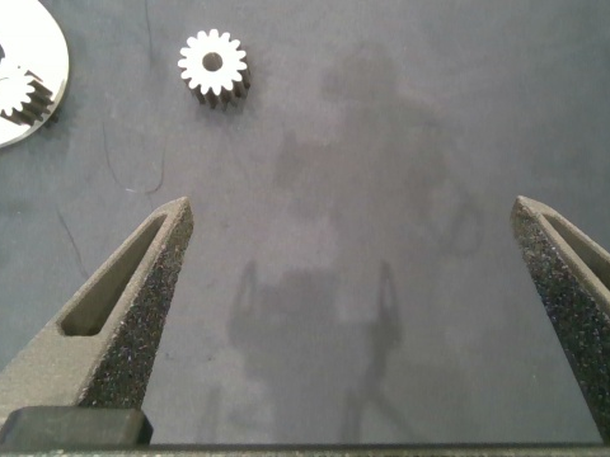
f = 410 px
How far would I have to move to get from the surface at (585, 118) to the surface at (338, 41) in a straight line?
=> My estimate is 21.7 centimeters.
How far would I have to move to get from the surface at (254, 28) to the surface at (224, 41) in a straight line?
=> My estimate is 4.5 centimeters.
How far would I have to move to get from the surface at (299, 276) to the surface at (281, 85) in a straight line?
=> My estimate is 15.4 centimeters.
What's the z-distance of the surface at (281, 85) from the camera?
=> Close to 33.5 centimeters.
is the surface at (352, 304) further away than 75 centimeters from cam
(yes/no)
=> No
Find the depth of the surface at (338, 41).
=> It's roughly 33.9 centimeters from the lens.
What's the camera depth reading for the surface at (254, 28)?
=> Roughly 33.8 centimeters from the viewpoint.
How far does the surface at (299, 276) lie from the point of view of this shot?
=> 32.5 centimeters.
